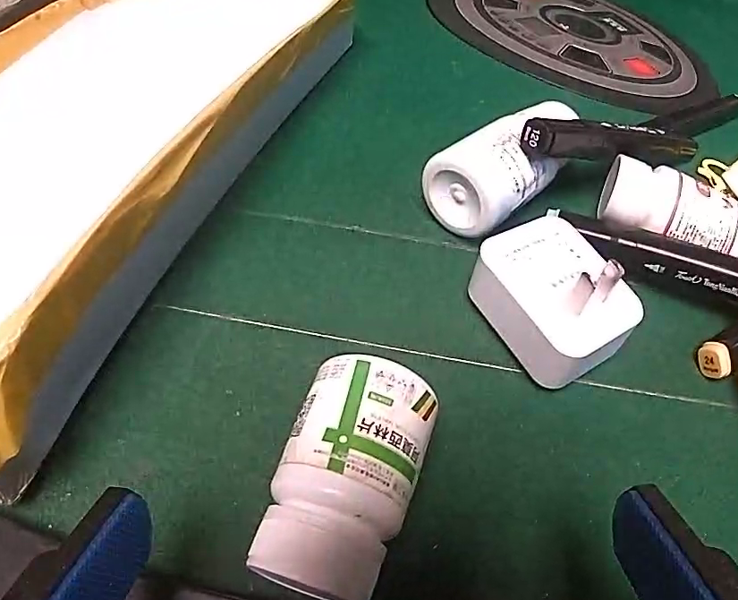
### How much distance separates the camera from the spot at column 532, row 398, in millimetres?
161 mm.

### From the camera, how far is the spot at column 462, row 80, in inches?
10.8 in.

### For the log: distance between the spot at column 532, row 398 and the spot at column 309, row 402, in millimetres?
72 mm.

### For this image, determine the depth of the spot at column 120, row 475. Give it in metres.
0.136 m.

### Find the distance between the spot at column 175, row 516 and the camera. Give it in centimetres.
13.1 cm.

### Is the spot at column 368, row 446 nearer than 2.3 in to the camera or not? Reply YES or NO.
NO.

